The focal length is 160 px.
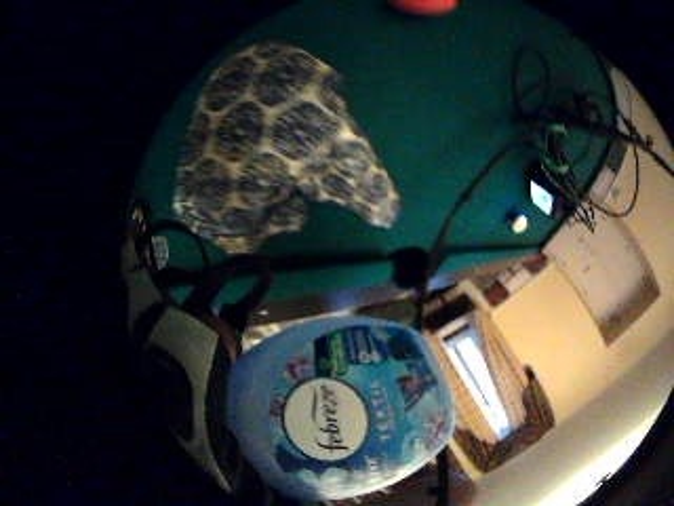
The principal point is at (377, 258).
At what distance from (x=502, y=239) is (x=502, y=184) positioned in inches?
9.79

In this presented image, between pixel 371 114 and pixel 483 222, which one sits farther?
pixel 483 222

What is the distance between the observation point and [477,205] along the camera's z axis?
0.286m

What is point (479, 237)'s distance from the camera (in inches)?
14.92

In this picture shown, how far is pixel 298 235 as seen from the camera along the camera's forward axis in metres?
0.204

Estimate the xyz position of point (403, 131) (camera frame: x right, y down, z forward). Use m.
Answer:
(0.030, -0.145, 0.149)

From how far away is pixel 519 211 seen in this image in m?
0.346

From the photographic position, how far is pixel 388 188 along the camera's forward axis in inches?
5.92

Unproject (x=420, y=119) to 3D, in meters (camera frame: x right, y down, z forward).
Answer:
(0.050, -0.161, 0.140)

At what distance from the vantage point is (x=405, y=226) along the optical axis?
0.268 m

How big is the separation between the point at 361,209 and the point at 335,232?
0.074m

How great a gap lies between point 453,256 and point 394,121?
289 millimetres

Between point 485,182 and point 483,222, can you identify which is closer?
point 485,182

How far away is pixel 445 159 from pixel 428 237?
15.5cm

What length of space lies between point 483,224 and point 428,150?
26.4 centimetres

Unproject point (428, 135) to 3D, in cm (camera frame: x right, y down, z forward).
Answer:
(6.4, -15.2, 15.9)

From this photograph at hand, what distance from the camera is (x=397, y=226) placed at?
0.261 meters

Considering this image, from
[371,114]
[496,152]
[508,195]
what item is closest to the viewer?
[371,114]

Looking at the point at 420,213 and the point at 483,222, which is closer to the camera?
the point at 420,213

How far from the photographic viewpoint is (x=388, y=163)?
0.175m

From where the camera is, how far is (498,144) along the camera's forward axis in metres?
0.183

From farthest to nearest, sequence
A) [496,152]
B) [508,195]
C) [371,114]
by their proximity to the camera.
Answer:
[508,195] > [496,152] > [371,114]

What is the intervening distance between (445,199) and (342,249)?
19.3 cm
